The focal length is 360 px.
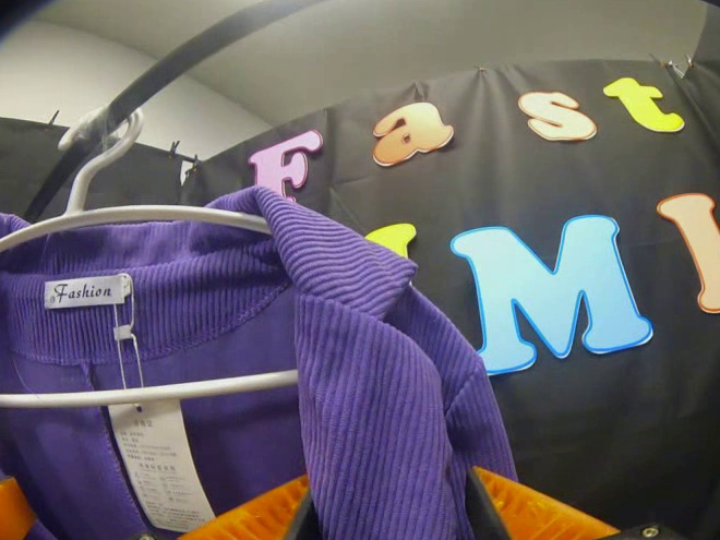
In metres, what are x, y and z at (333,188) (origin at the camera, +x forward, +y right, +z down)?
(0.904, -0.073, -0.246)

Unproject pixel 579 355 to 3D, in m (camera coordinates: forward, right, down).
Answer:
(0.459, 0.346, 0.144)

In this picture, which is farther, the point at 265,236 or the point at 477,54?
the point at 477,54

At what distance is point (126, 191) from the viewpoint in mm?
1020

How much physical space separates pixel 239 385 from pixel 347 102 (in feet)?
3.728

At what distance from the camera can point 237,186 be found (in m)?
1.090

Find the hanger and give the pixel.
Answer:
[140, 395]

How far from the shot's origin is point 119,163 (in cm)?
102.2

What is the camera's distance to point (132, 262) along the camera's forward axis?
15.1 centimetres

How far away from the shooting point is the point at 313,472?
4.02 inches

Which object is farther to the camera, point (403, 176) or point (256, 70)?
point (256, 70)

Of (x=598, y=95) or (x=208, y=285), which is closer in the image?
(x=208, y=285)

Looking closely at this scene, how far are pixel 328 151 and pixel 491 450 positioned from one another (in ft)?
3.229

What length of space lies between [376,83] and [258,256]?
2599 millimetres

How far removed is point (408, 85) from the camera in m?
0.962

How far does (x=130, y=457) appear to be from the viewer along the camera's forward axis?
12.2 cm

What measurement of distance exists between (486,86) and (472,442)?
3.373 feet

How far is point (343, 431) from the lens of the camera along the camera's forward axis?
4.01 inches
